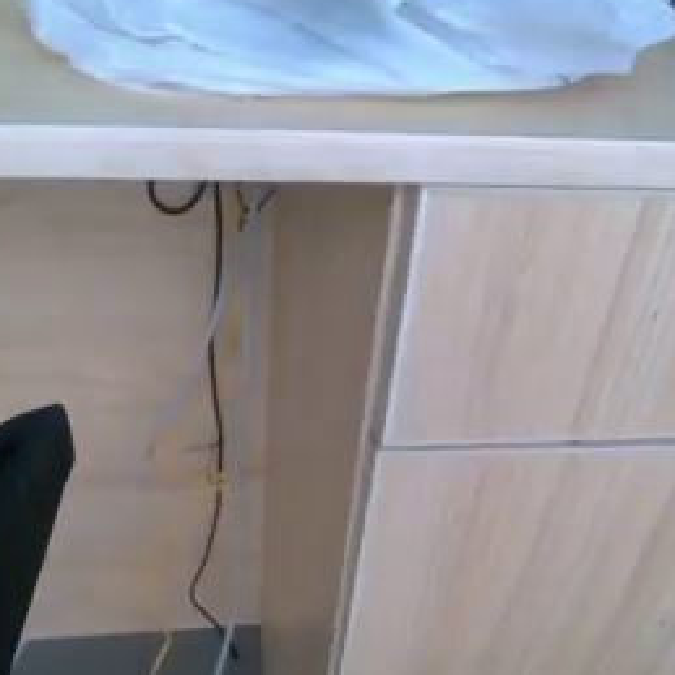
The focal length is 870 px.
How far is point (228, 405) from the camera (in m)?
1.002
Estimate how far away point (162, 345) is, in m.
0.947
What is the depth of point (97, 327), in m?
0.922
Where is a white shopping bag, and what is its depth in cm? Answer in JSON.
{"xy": [345, 29], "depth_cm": 28.7}
